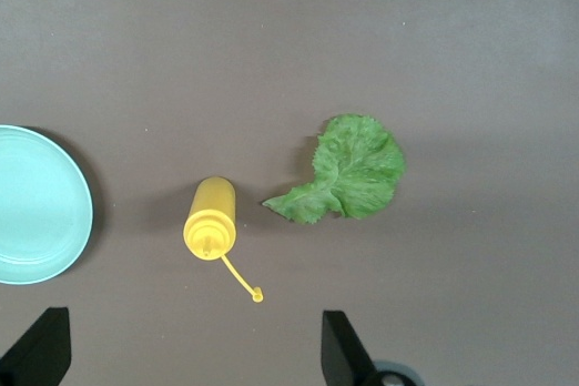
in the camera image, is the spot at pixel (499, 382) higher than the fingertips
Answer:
no
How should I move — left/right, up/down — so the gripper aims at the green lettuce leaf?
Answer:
16.9 centimeters right; 2.3 centimeters up
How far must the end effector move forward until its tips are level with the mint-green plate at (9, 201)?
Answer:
36.1 centimeters
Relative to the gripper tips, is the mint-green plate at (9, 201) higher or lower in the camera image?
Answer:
higher
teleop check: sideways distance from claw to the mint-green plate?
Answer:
25.3 centimeters left
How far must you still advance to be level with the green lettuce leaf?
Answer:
34.2 centimeters
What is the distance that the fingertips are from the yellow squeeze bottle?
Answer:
20.9 centimeters
